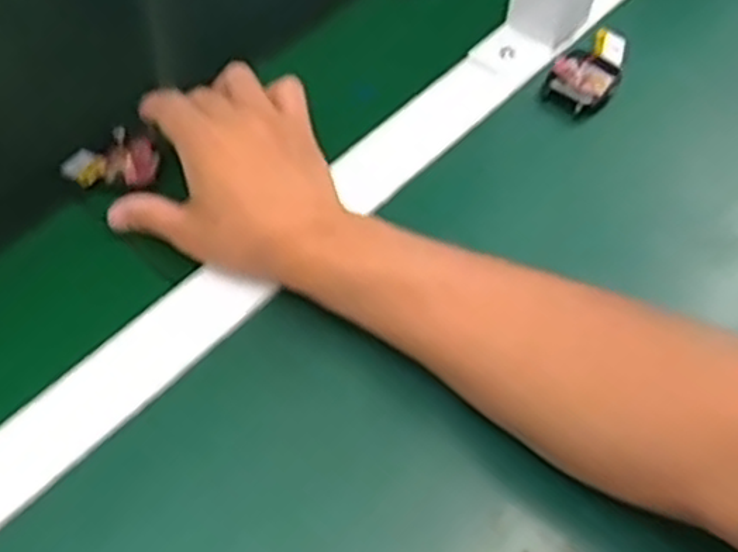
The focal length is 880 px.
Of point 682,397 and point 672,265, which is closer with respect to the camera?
point 682,397

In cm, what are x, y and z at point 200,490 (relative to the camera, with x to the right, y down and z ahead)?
(-8.0, 10.2, 40.6)

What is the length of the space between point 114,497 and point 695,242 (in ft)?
1.13

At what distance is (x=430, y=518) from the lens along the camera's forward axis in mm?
407

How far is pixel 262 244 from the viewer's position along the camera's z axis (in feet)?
1.49

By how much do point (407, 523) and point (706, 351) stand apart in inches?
5.86

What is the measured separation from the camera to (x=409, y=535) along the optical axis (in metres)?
0.40

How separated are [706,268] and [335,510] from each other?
253mm

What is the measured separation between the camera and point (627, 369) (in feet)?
1.23

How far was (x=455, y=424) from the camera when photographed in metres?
0.43

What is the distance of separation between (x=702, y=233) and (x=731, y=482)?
19.9cm

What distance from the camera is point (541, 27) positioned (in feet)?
1.97

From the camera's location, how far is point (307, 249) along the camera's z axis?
0.45m

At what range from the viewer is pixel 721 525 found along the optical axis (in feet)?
1.18

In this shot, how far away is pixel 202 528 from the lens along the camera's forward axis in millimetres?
398

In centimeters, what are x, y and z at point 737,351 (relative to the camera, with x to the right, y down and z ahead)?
(14.8, 3.1, 37.0)

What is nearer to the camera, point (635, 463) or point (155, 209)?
point (635, 463)

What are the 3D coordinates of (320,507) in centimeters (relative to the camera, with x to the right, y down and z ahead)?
(-2.3, 10.9, 40.7)

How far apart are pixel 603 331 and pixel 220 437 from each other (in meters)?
0.18

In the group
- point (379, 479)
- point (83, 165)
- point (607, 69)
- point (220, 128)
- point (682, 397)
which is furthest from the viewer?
point (607, 69)

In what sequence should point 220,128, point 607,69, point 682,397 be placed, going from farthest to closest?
1. point 607,69
2. point 220,128
3. point 682,397

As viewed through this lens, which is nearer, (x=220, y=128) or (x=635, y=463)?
(x=635, y=463)
